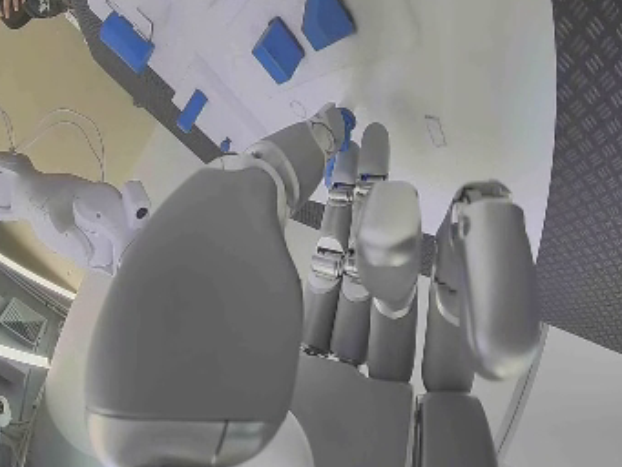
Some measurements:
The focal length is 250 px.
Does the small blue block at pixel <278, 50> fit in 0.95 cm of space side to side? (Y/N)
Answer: N
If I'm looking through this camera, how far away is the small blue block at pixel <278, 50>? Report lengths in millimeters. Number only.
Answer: 115
